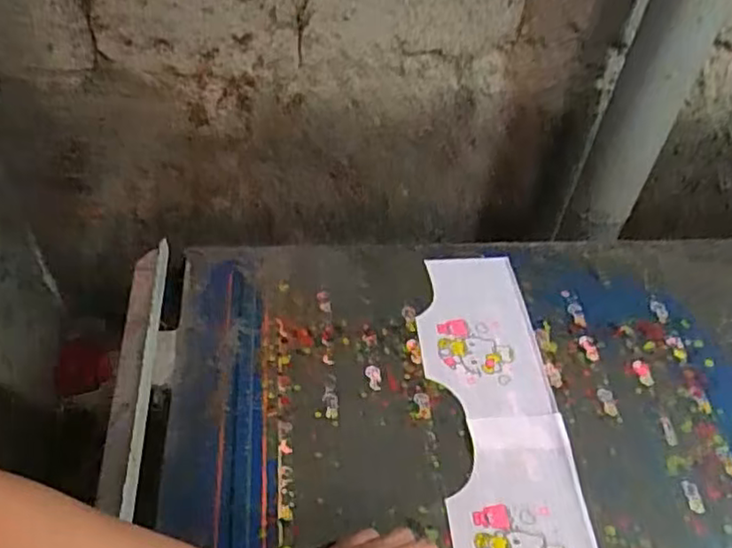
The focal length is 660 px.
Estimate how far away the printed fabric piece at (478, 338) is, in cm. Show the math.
Opposite edges: (451, 259), (499, 417)
Real size ≈ 19.1 cm
Size in the image = √((499 - 451)² + (417 - 259)²) = 165 px
Distance from the camera = focal length × real size / size in the image = 660 × 19.1 / 165 = 76.4 cm
